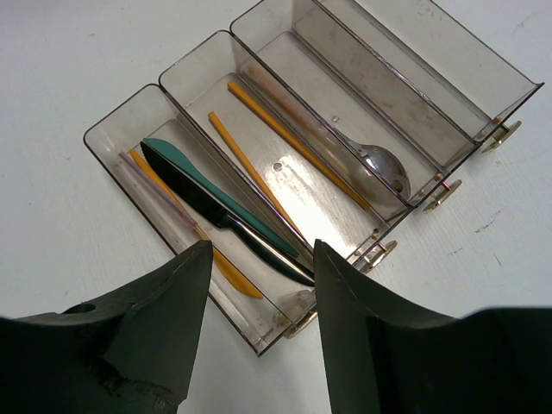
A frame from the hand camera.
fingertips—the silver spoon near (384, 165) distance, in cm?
~21.9 centimeters
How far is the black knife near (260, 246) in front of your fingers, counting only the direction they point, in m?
~0.089 meters
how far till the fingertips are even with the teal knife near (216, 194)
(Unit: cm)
~13.2 centimeters
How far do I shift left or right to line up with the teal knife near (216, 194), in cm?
Left 5.1 centimeters
